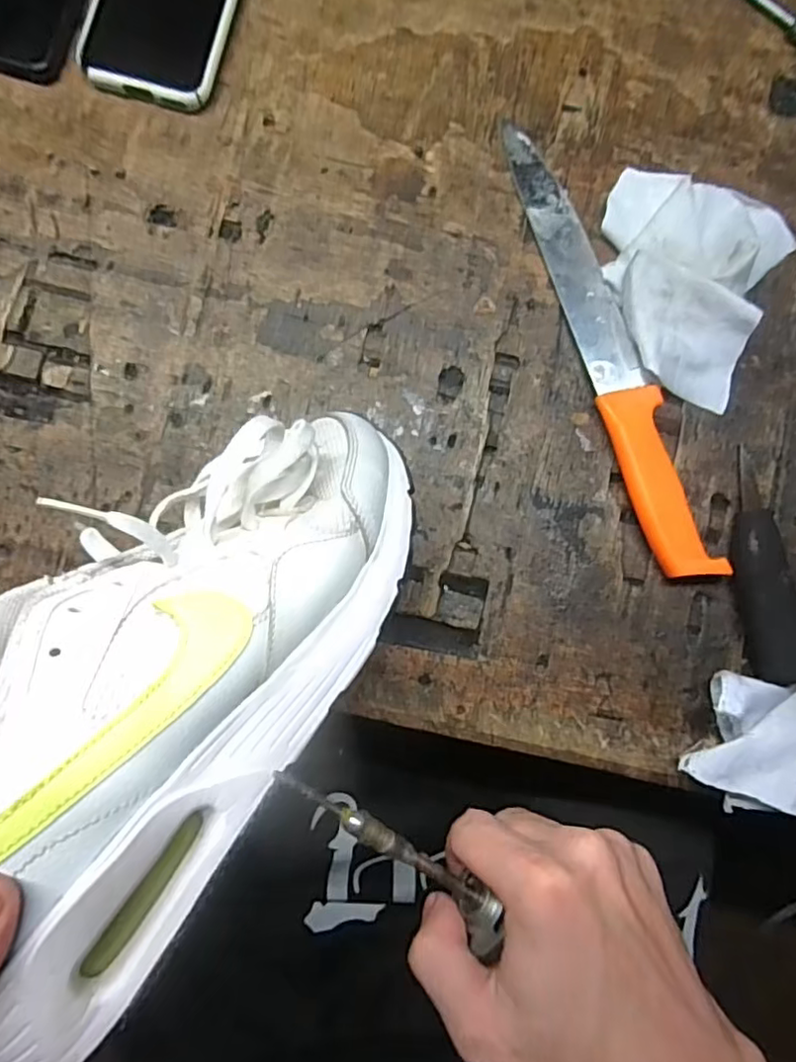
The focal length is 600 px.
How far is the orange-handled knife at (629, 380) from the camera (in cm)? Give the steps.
Opposite edges: (517, 128), (695, 579)
Physical size across the view ≈ 28.3 cm
Size in pixels = √((695 − 517)² + (579 − 128)²) = 485 px
Depth = focal length × physical size / size in pixels = 600 × 28.3 / 485 = 35.0 cm
